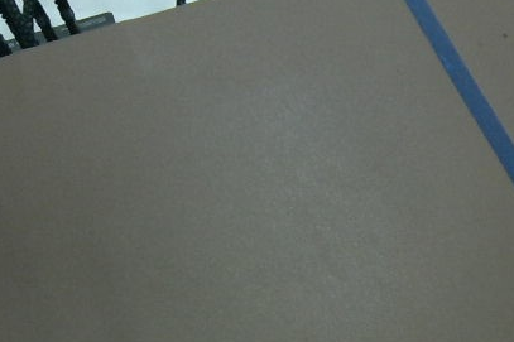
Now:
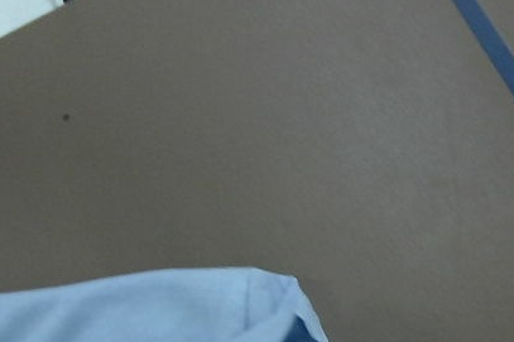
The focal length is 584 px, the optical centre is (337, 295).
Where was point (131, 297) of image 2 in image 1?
out of view
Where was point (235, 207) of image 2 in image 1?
out of view
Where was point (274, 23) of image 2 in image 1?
[284, 130]
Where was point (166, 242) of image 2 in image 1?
out of view
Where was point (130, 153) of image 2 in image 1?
[86, 269]
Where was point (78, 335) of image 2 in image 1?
out of view
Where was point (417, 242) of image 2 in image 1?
out of view
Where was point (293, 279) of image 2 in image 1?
out of view
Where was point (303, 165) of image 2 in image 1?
[317, 315]
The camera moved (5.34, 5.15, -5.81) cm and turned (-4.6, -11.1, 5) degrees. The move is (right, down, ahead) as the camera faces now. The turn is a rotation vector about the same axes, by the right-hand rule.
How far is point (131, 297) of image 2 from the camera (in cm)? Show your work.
Same point in image 1: out of view, so can't triangulate
Depth by eye: about 28.1 cm
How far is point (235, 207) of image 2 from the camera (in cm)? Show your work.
Same point in image 1: out of view, so can't triangulate
Depth by eye: about 28.6 cm
